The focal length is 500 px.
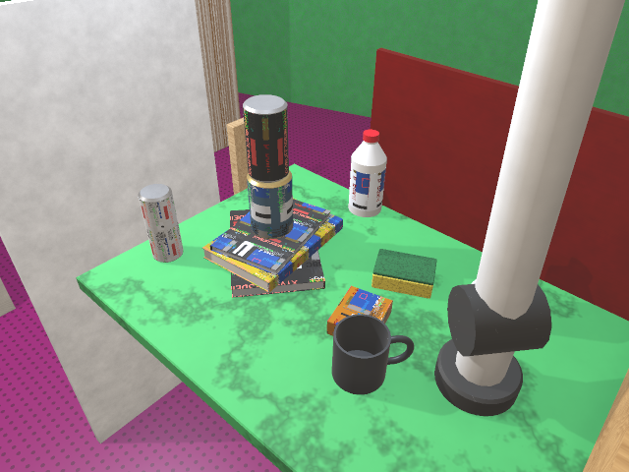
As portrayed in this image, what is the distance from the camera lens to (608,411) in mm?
650

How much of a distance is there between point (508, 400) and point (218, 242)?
1.667 feet

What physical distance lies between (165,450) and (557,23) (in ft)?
5.082

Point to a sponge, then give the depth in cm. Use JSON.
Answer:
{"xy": [404, 273], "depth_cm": 81.1}

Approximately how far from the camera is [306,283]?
82.4 centimetres

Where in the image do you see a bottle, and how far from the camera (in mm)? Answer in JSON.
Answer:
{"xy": [368, 176], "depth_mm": 942}

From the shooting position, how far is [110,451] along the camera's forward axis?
1.533m

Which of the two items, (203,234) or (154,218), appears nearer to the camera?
(154,218)

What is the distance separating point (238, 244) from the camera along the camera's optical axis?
845 mm

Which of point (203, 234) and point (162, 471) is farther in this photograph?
point (162, 471)

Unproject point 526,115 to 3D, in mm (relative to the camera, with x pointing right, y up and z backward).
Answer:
(197, 112, -454)

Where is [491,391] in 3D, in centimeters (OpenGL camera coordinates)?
(23.0, -20.2, -63.4)

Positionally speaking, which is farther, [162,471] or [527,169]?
[162,471]

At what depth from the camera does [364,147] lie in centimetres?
92.9

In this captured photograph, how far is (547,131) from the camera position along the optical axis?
0.446 metres

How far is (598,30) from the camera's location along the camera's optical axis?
39.6 centimetres

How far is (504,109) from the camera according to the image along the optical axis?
108.9 cm

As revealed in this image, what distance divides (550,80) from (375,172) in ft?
1.710

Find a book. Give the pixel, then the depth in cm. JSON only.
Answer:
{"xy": [271, 249], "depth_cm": 83.6}

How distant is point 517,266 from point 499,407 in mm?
216

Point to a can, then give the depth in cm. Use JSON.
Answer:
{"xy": [266, 138], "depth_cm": 74.2}
